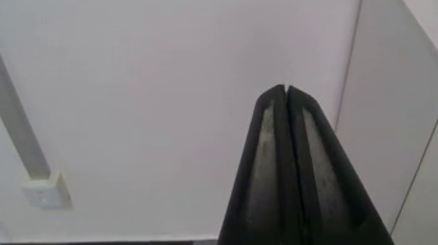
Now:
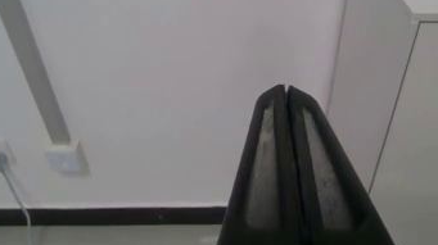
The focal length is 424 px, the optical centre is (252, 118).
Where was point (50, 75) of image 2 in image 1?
[25, 106]
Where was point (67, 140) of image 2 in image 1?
[46, 174]
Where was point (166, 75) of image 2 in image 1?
[154, 106]
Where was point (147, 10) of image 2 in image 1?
[131, 38]
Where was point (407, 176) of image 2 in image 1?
[428, 236]
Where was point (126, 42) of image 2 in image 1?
[109, 72]
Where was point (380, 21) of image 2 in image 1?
[400, 61]
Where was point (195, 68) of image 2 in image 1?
[187, 99]
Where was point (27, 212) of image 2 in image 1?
out of view
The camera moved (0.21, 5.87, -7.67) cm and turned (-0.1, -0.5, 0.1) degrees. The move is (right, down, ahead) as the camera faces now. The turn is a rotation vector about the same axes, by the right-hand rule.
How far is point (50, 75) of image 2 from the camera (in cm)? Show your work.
In image 1: (25, 106)
Lens distortion: small
Corrected for the turn = (25, 106) rotated by (0.1, 0.5, -0.1) degrees = (30, 106)
Parallax in y = 106 - 75 = 31 px
Pixels from centre = 106 - 118 = -12 px
Depth = (focal length × move down - pixels from centre × move ahead) / parallax = (424 × 5.87 - (-12) × (-7.67)) / 31 = (2488.88 - 92.04) / 31 = 2396.84 / 31 = 77.3 cm
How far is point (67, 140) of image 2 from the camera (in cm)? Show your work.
In image 1: (46, 174)
Lens distortion: small
Corrected for the turn = (46, 174) rotated by (0.1, 0.5, -0.1) degrees = (51, 173)
Parallax in y = 173 - 140 = 33 px
Pixels from centre = 173 - 118 = 55 px
Depth = (focal length × move down - pixels from centre × move ahead) / parallax = (424 × 5.87 - 55 × (-7.67)) / 33 = (2488.88 - (-421.85)) / 33 = 2910.73 / 33 = 88.2 cm
